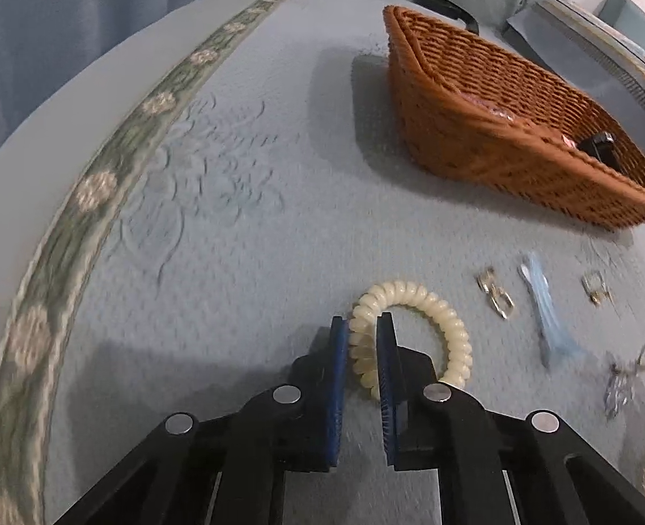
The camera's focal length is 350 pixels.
Q1. Looking at this photo, is the spot at <579, 233> or the spot at <221, 34> farther from where the picture was taken?
A1. The spot at <221, 34>

Q2. Let me check the distance from the spot at <473, 71> to the spot at <221, 34>. Round it.
A2. 25cm

Q3. At what distance from the camera does the spot at <278, 366> appear? Round it.
A3. 12cm

